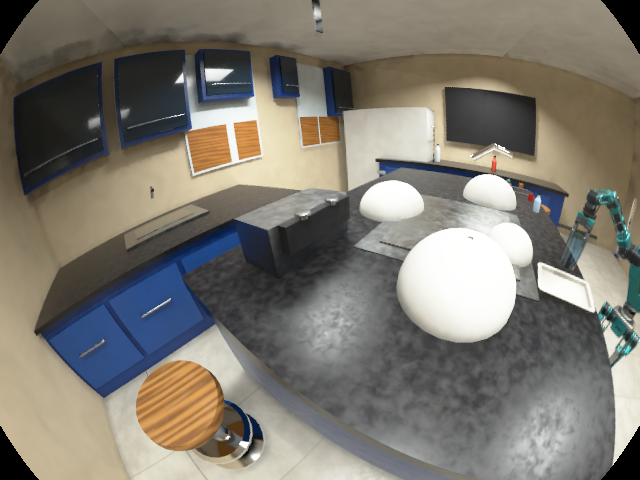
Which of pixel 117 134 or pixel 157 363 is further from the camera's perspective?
pixel 117 134

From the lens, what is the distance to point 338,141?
465.4 centimetres

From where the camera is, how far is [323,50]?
311.4cm

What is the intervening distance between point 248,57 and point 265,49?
0.668 metres

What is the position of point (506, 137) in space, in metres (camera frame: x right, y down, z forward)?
(3.390, -1.863, 2.738)

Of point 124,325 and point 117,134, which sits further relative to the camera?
point 117,134

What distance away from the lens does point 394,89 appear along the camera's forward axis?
3785mm

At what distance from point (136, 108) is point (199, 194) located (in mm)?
1447

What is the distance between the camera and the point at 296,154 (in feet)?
12.676

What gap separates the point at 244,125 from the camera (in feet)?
9.391

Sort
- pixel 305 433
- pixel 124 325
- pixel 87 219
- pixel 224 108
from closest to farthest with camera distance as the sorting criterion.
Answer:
pixel 305 433 < pixel 124 325 < pixel 87 219 < pixel 224 108

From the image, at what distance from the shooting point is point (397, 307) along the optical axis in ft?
2.418

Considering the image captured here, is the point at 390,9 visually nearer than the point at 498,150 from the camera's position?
No

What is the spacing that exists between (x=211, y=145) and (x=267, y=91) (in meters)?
1.353

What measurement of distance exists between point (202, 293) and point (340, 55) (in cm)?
482.3

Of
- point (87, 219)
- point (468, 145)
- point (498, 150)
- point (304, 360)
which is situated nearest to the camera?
point (304, 360)

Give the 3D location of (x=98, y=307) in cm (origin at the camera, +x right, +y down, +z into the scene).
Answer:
(-160.0, 48.8, 98.4)

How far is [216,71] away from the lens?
205.6cm

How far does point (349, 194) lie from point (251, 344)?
1.613 m

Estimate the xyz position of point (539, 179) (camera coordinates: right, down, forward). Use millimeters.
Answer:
(4070, -1122, 2584)

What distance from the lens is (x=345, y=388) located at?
1.619 feet

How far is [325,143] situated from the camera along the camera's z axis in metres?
4.341

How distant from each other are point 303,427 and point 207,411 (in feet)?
2.511
